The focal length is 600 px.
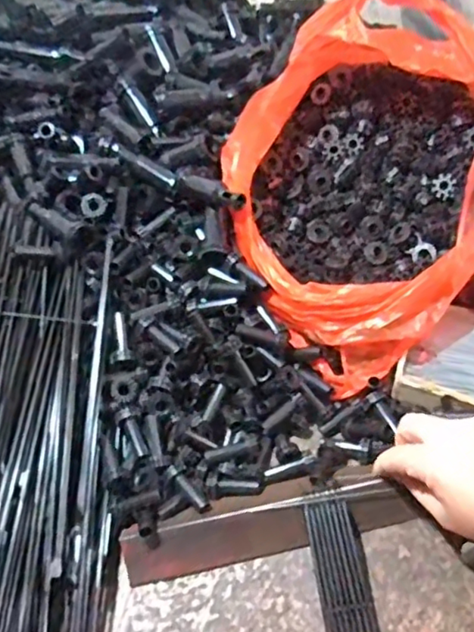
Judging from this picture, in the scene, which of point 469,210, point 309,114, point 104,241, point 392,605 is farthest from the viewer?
point 309,114

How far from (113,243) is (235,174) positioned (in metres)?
0.113

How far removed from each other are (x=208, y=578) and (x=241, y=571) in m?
0.023

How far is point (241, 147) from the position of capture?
1.623 feet

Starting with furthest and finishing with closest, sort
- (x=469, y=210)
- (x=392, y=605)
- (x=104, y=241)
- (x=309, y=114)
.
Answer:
(x=309, y=114) > (x=104, y=241) > (x=469, y=210) > (x=392, y=605)

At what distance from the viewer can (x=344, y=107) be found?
533 mm

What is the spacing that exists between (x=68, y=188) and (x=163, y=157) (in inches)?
3.18

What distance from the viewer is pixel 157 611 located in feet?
1.280

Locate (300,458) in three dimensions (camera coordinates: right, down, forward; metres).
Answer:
(0.047, 0.105, 0.432)

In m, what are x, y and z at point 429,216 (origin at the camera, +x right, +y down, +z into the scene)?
(0.152, -0.078, 0.469)

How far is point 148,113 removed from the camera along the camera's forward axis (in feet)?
1.758

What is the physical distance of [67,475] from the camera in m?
0.404

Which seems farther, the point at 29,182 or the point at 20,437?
the point at 29,182

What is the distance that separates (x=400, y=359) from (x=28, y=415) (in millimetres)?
271

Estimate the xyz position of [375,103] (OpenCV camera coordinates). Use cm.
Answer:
(12.2, -18.4, 53.2)

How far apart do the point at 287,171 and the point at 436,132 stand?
0.420 feet

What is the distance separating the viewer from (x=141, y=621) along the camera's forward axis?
1.272 ft

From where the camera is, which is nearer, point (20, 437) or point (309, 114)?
point (20, 437)

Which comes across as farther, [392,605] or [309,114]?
[309,114]

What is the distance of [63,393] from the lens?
0.426 m

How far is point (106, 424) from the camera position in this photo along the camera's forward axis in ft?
1.429

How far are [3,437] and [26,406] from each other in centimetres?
2.6

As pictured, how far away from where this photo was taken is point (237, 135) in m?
0.503
